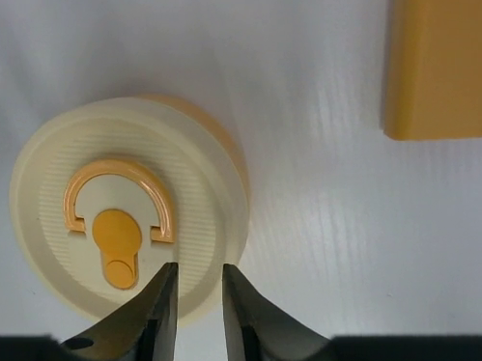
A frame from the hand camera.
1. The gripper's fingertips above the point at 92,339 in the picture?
Yes
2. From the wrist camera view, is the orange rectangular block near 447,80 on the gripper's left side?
No
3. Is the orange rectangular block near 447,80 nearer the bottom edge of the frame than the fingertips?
No
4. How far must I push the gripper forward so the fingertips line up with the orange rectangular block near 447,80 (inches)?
2.7
